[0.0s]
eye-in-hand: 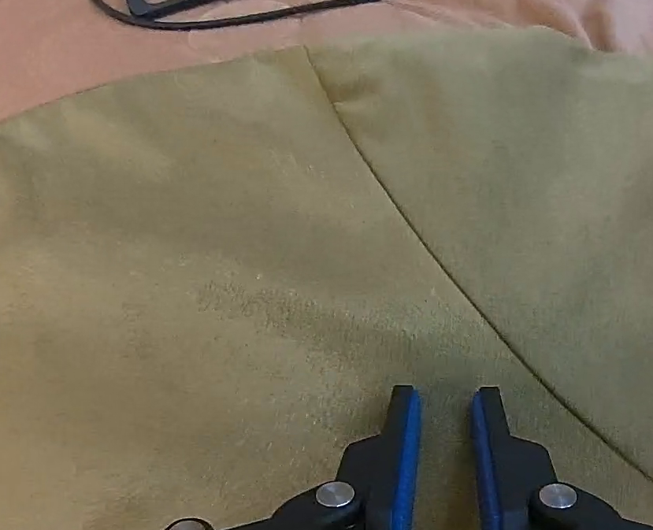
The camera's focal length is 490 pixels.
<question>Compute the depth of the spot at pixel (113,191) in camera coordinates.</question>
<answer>146mm</answer>
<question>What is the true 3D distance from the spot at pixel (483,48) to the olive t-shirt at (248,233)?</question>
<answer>128mm</answer>
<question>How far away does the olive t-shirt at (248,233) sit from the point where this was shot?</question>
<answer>135mm</answer>
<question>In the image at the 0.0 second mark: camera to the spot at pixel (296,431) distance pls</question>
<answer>106mm</answer>
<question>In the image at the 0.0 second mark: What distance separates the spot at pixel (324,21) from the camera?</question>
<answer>206mm</answer>
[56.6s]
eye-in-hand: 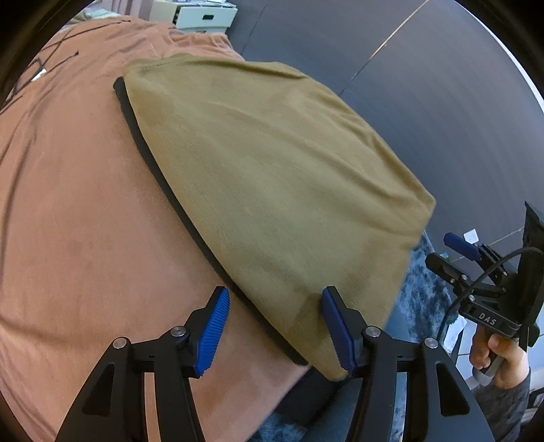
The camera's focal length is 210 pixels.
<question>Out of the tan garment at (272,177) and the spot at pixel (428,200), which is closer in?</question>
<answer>the tan garment at (272,177)</answer>
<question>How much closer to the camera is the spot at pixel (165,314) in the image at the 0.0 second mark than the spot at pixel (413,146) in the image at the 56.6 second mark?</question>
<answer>645mm</answer>
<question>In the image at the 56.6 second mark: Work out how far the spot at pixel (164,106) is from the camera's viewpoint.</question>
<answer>129mm</answer>
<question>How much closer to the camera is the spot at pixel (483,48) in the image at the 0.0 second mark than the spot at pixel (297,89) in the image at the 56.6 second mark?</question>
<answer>42mm</answer>
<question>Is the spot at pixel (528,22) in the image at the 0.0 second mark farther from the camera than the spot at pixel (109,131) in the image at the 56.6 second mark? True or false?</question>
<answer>true</answer>
